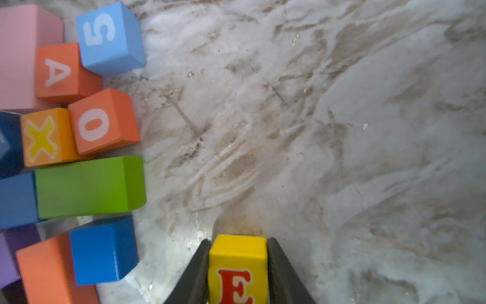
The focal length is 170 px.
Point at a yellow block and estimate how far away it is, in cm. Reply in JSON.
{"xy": [48, 135], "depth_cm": 9.6}
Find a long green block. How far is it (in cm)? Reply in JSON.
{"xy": [100, 186], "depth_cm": 9.5}
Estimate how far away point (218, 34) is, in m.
0.103
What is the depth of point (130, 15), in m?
0.102
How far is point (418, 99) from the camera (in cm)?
8.8
